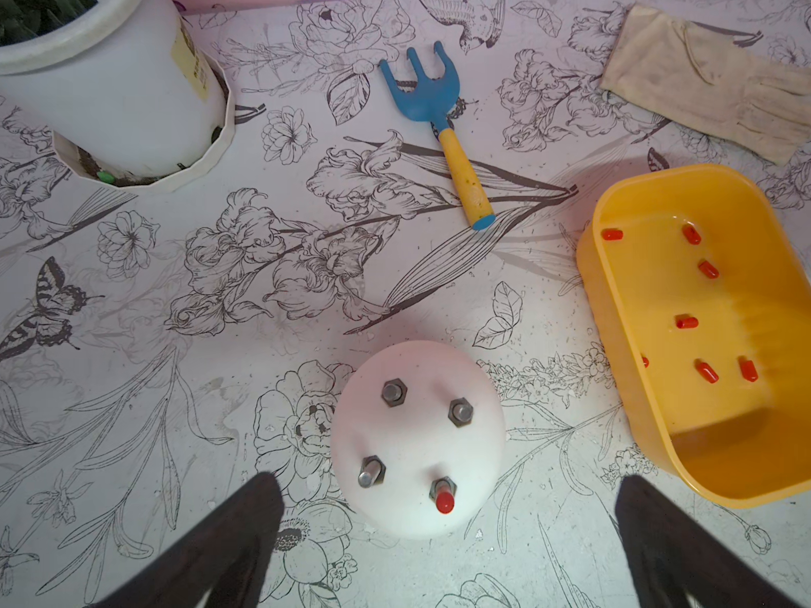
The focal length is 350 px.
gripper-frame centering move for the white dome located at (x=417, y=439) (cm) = left by 1.8 / down by 5.9
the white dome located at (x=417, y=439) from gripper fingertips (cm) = 9.4
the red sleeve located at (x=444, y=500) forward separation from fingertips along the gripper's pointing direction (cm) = 4.5
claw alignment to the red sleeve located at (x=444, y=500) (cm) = left by 0.3 / down by 6.9
